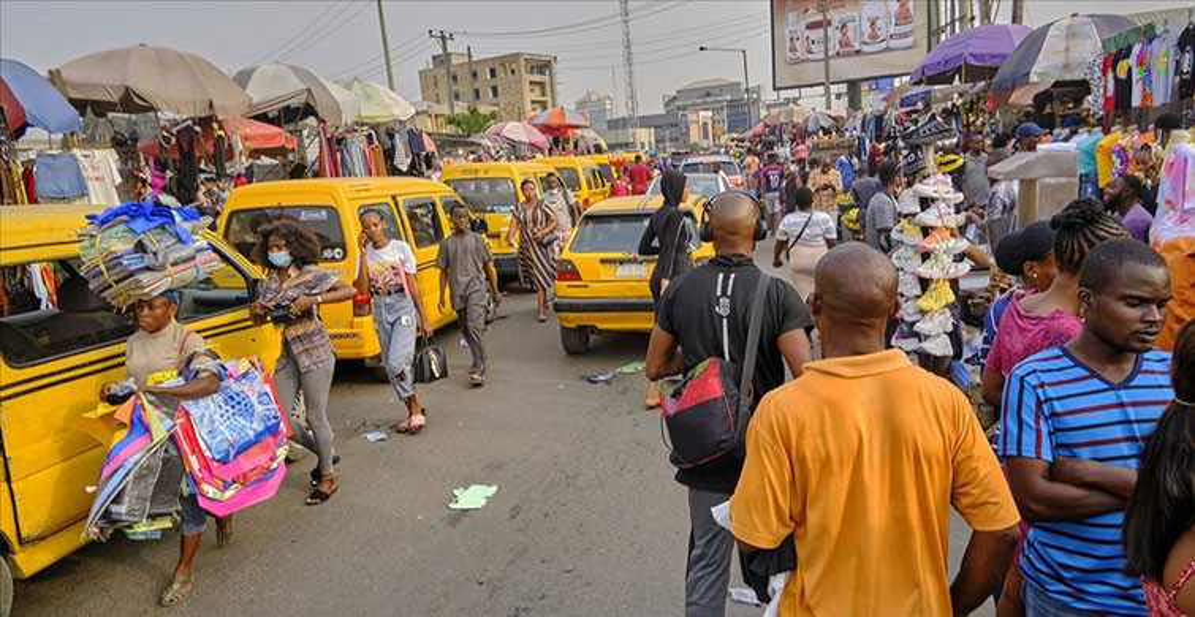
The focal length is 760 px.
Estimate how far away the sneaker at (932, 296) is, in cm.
500.8
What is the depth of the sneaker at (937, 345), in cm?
499.6
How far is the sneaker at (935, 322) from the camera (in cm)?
503.5
